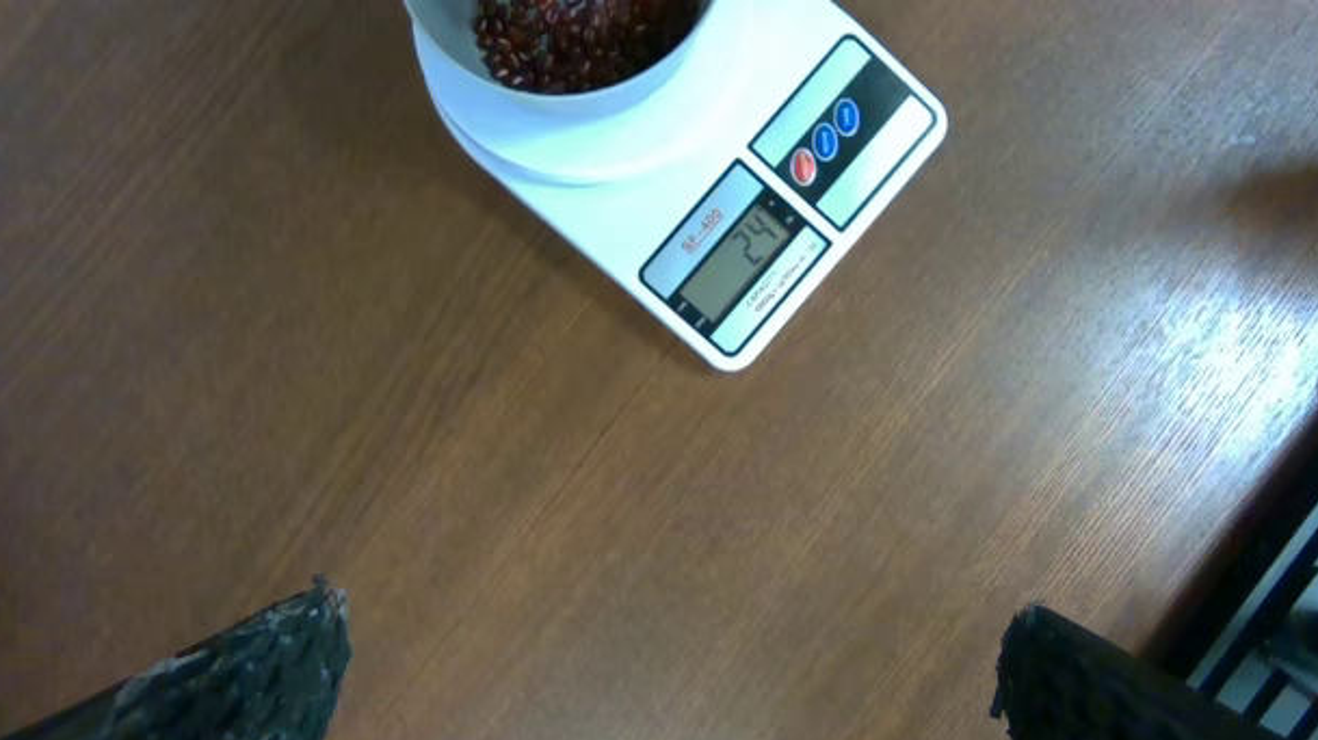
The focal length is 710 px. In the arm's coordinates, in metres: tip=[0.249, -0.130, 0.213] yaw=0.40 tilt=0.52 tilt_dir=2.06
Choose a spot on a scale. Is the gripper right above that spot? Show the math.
Scale: pixel (715, 191)
Going straight down, the gripper lands at: (705, 495)
Offset right in the picture ≈ 0.003 m
Offset up in the picture ≈ 0.132 m
Picture right, in the arm's axes = (cos(yaw), sin(yaw)) = (cos(0.40), sin(0.40)) = (0.921, 0.389)
Picture up, in the arm's axes = (-sin(yaw), cos(yaw)) = (-0.389, 0.921)
Move = offset right · picture right + offset up · picture up = 0.003 · (0.921, 0.389) + 0.132 · (-0.389, 0.921) = (-0.049, 0.123) m
Goal = tip + move = (0.249, -0.130) + (-0.049, 0.123) = (0.200, -0.007) m
Length of the move = √((-0.049)² + 0.123²) = 0.132 m
Lined up (within 0.02 m)? 0.132 ≥ 0.02, so no
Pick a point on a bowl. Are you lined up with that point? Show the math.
Bowl: pixel (451, 31)
Going straight down, the gripper lands at: (705, 495)
Offset right in the picture ≈ -0.096 m
Offset up in the picture ≈ 0.178 m
Picture right, in the arm's axes = (cos(yaw), sin(yaw)) = (cos(0.40), sin(0.40)) = (0.921, 0.389)
Picture up, in the arm's axes = (-sin(yaw), cos(yaw)) = (-0.389, 0.921)
Move = offset right · picture right + offset up · picture up = -0.096 · (0.921, 0.389) + 0.178 · (-0.389, 0.921) = (-0.158, 0.127) m
Goal = tip + move = (0.249, -0.130) + (-0.158, 0.127) = (0.091, -0.003) m
Length of the move = √((-0.158)² + 0.127²) = 0.203 m
Lined up (within 0.02 m)? 0.203 ≥ 0.02, so no
